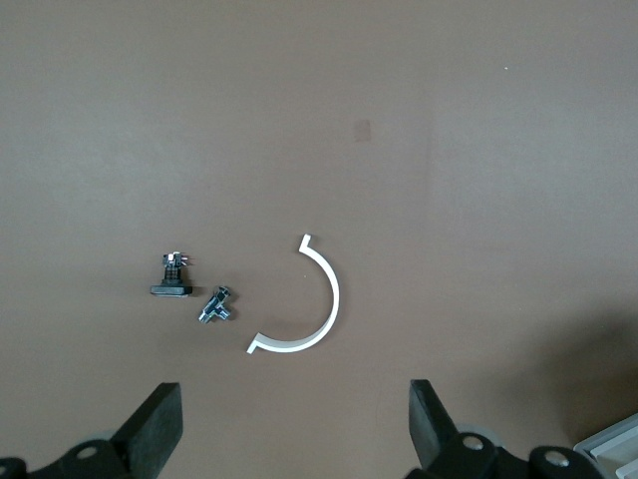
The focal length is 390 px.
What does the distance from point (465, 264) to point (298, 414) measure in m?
0.336

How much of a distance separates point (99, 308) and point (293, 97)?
1.404 ft

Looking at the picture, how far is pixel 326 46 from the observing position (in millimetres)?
529

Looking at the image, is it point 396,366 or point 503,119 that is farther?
point 396,366

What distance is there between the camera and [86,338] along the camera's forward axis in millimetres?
589

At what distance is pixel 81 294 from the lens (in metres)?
0.581

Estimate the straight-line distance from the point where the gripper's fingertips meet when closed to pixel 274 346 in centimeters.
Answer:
41.2

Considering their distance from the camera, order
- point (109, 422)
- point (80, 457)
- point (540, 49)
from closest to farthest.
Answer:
point (80, 457)
point (540, 49)
point (109, 422)

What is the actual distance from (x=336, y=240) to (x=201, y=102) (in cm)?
27.3

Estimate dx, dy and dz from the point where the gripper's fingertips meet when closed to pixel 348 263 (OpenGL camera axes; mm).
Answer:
(48, 33, -397)

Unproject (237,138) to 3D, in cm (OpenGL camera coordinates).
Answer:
(-12.0, 15.0, -54.7)

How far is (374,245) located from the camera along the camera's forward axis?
0.557 m

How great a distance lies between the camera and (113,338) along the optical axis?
58.7 cm

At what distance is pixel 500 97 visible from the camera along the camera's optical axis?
1.731 ft

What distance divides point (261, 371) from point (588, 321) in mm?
486

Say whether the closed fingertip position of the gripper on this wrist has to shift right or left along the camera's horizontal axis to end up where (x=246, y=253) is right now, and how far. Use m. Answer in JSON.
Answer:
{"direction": "left", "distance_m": 0.100}

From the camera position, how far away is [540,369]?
0.567 meters

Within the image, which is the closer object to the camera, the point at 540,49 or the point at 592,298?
the point at 540,49

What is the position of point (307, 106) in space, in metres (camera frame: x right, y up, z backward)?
(-0.020, 0.192, -0.538)

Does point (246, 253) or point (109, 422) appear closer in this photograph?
point (246, 253)

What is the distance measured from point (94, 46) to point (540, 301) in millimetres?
735

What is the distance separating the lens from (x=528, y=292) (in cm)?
55.6

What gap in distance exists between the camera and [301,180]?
1.804ft

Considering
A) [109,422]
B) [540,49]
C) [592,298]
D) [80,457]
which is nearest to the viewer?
[80,457]

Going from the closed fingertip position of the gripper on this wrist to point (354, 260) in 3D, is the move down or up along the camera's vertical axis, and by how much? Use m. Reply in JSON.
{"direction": "up", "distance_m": 0.038}

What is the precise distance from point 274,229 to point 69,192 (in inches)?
12.17

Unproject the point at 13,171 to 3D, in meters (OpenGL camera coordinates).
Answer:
(-0.455, 0.107, -0.565)
